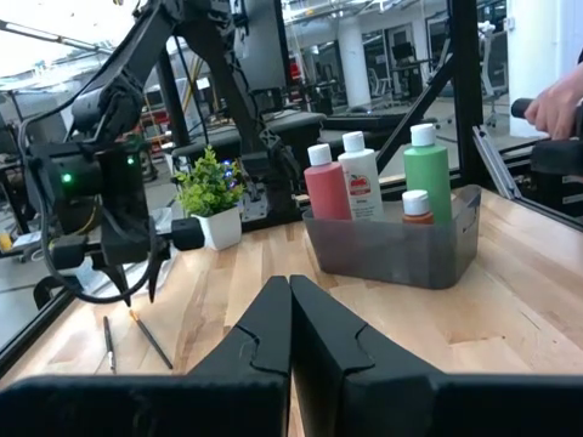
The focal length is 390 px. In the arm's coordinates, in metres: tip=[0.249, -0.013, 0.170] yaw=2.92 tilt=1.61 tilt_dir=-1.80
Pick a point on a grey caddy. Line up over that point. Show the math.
Grey caddy: at (394, 248)
Going straight down, the gripper lands: below the image
Gap right in the image ~ 0.122 m
Gap up in the image ~ 0.321 m
Image right, in the arm's axes = (cos(yaw), sin(yaw)) = (cos(2.92), sin(2.92)) = (-0.976, 0.220)
Image up, in the arm's axes = (-sin(yaw), cos(yaw)) = (-0.220, -0.976)
Move = gap right * image right + gap up * image up = 0.122 * (-0.976, 0.220) + 0.321 * (-0.220, -0.976) = (-0.190, -0.286) m
Goal = tip + move = (0.249, -0.013) + (-0.190, -0.286) = (0.059, -0.299) m
Length of the move = sqrt((-0.190)**2 + (-0.286)**2) = 0.343 m
Already lined up (within 0.02 m)? 0.343 >= 0.02, so no
